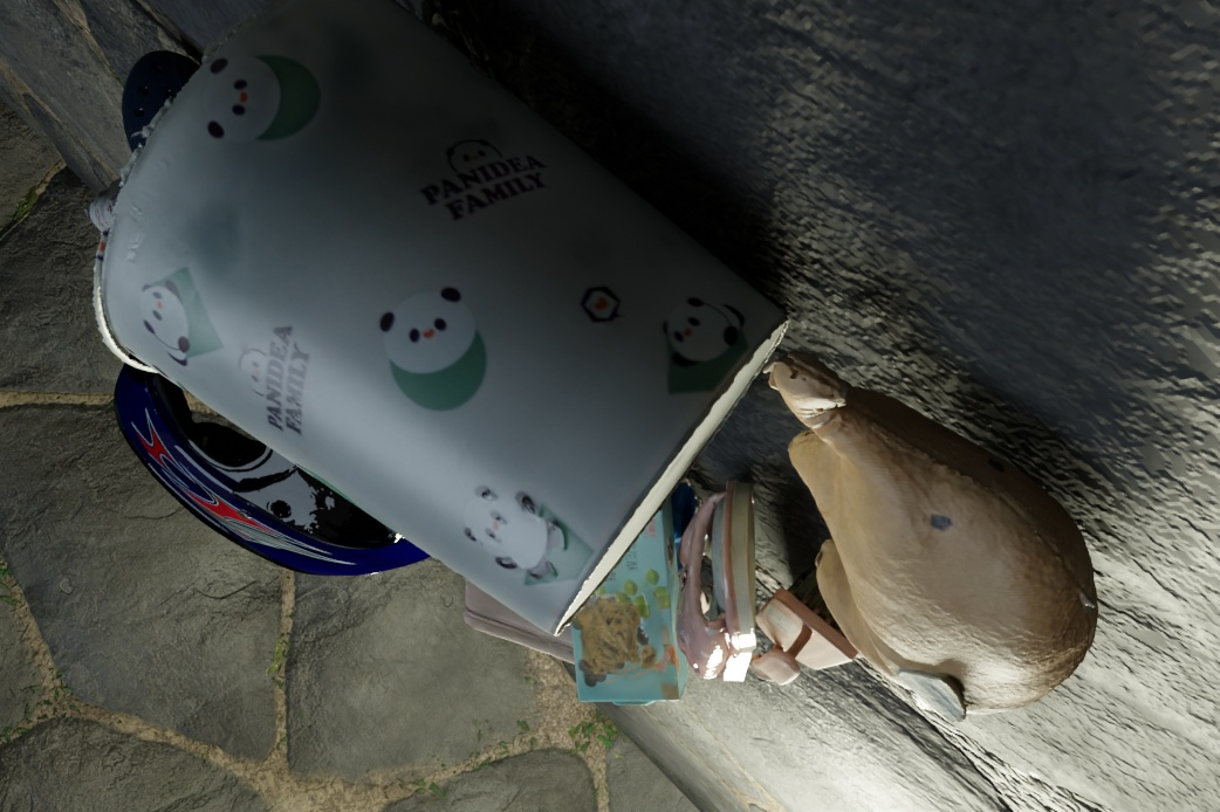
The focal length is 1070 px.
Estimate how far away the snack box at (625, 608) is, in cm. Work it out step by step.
Edge pixels: (681, 484), (670, 700)
Actual size ≈ 15.6 cm
Apparent size = √((681 - 670)² + (700 - 484)²) = 216 px
Depth = focal length · actual size / apparent size = 1070 · 15.6 / 216 = 77.3 cm
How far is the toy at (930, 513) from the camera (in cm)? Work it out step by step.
Edge pixels: (768, 384), (1097, 624)
Actual size ≈ 17.5 cm
Apparent size = √((1097 - 768)² + (624 - 384)²) = 407 px
Depth = focal length · actual size / apparent size = 1070 · 17.5 / 407 = 46.0 cm
